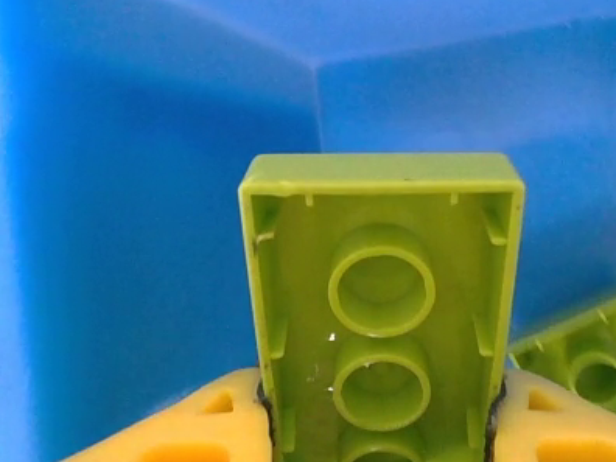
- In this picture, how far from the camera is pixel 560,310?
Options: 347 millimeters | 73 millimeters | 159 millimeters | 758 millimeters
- 159 millimeters
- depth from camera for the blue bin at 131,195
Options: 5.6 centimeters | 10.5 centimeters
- 10.5 centimeters
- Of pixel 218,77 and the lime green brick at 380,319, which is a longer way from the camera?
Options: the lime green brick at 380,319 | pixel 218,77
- pixel 218,77
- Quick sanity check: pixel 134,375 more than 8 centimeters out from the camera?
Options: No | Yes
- Yes
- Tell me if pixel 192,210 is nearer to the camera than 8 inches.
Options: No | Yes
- Yes
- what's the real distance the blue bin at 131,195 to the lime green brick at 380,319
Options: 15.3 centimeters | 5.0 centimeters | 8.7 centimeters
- 5.0 centimeters
